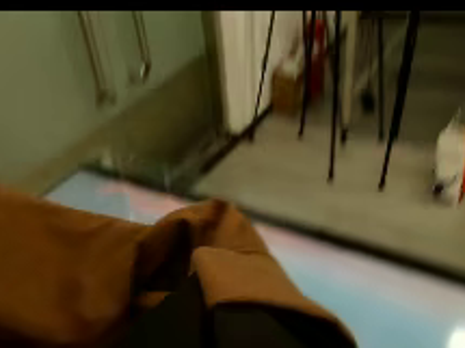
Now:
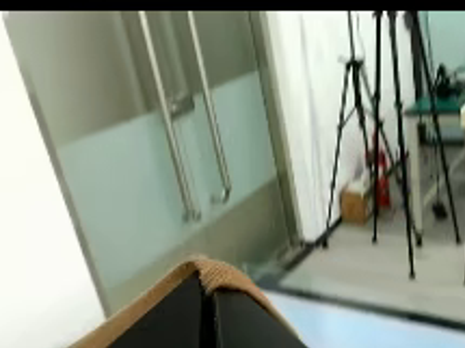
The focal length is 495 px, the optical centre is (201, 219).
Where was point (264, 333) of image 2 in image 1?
on the gripper
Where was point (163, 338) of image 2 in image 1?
on the gripper
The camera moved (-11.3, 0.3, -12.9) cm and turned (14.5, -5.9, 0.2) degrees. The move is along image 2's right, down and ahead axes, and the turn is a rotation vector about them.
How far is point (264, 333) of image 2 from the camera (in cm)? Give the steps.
Match in image 1: it moves with the camera, so can't triangulate
Estimated depth ≈ 13.9 cm
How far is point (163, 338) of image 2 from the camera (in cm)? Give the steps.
Match in image 1: it moves with the camera, so can't triangulate
Estimated depth ≈ 13.7 cm
